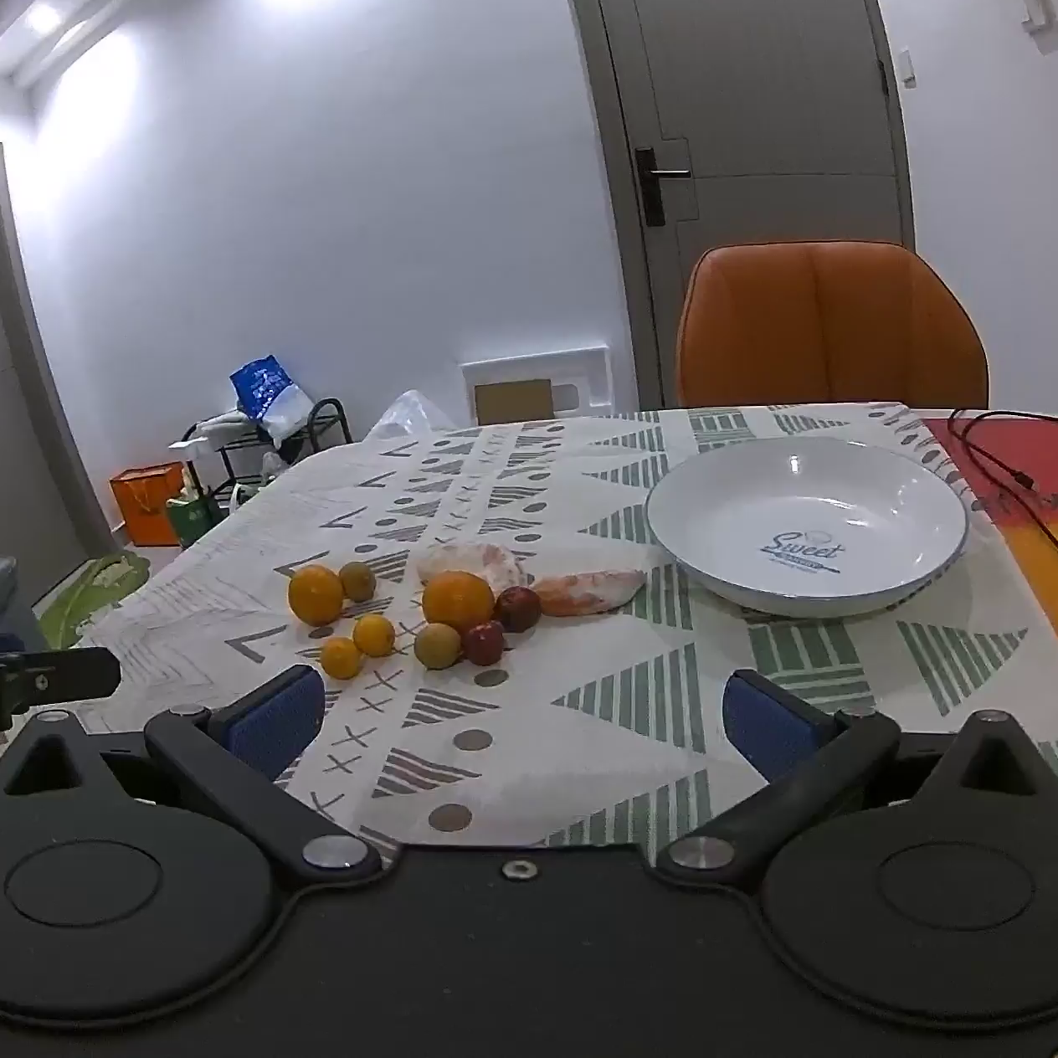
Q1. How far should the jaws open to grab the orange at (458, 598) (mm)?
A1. Around 42 millimeters

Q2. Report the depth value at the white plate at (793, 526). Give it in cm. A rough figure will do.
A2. Around 39 centimeters

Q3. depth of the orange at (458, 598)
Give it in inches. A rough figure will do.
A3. Around 14 inches

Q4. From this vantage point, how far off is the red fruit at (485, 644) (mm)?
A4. Around 331 millimeters

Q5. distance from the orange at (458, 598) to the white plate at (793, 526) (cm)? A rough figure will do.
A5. Around 23 centimeters

